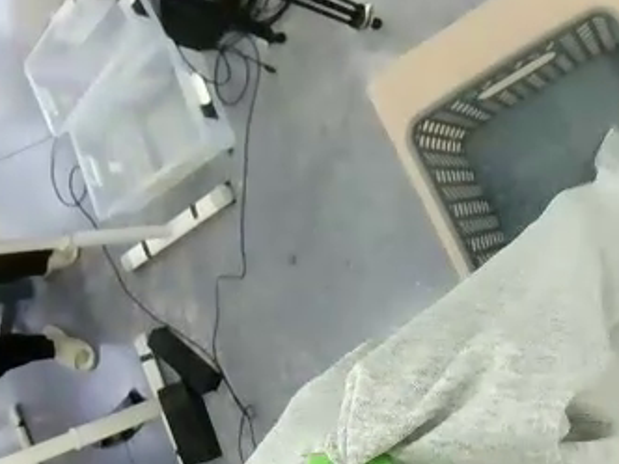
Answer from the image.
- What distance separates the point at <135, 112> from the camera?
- Around 85.1 inches.
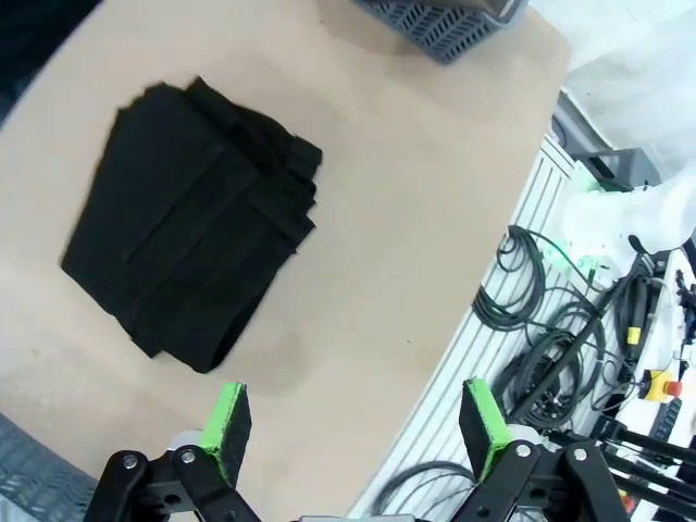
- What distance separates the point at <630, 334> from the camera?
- Around 28.4 inches.
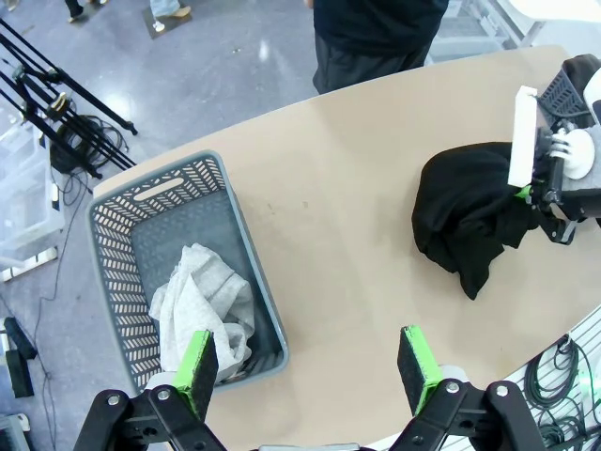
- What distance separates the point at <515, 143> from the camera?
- Around 8.4 inches.
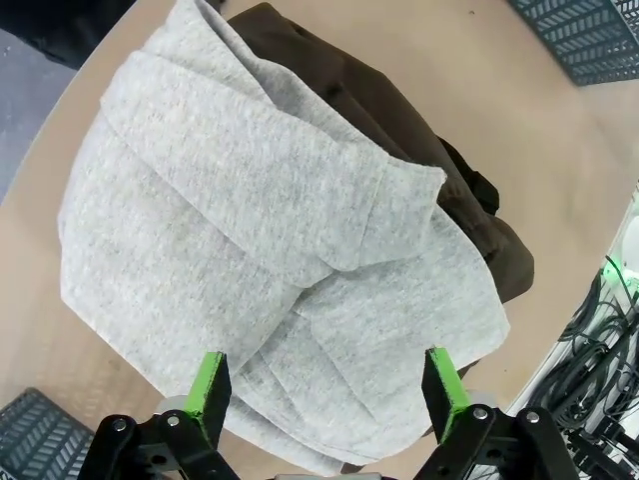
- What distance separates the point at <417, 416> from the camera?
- Around 7.4 inches.
